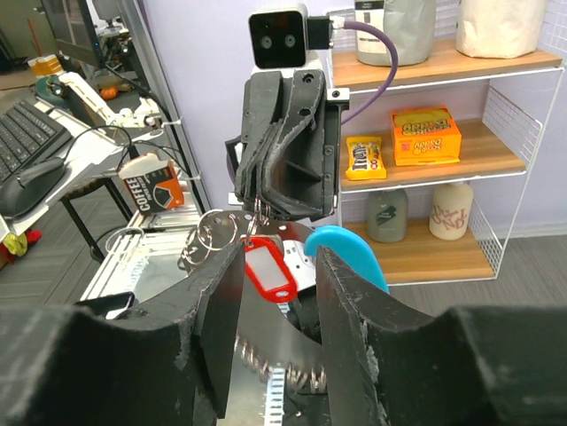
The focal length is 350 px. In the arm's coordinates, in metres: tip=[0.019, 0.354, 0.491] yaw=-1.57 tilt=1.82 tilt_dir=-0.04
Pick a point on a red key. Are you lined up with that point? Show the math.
Red key: pixel (270, 271)
Going straight down, the gripper lands: below the image
Error right in the image: about -0.010 m
Error up in the image: about 0.021 m
Image right, in the arm's axes = (cos(yaw), sin(yaw)) = (cos(-1.57), sin(-1.57)) = (0.001, -1.000)
Image up, in the arm's axes = (-sin(yaw), cos(yaw)) = (1.000, 0.001)
Move = error right * image right + error up * image up = -0.010 * (0.001, -1.000) + 0.021 * (1.000, 0.001) = (0.021, 0.010) m
New position = tip + move = (0.019, 0.354) + (0.021, 0.010) = (0.040, 0.364) m
Distance to move = sqrt(0.021^2 + 0.010^2) = 0.023 m
Lined up (within 0.02 m)? 0.023 >= 0.02, so no
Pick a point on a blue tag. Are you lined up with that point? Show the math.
Blue tag: pixel (351, 254)
Going straight down, the gripper lands: below the image
Error right in the image: about 0.034 m
Error up in the image: about 0.029 m
Image right, in the arm's axes = (cos(yaw), sin(yaw)) = (cos(-1.57), sin(-1.57)) = (0.001, -1.000)
Image up, in the arm's axes = (-sin(yaw), cos(yaw)) = (1.000, 0.001)
Move = error right * image right + error up * image up = 0.034 * (0.001, -1.000) + 0.029 * (1.000, 0.001) = (0.029, -0.034) m
New position = tip + move = (0.019, 0.354) + (0.029, -0.034) = (0.048, 0.320) m
Distance to move = sqrt(0.029^2 + (-0.034)^2) = 0.045 m
Lined up (within 0.02 m)? 0.045 >= 0.02, so no
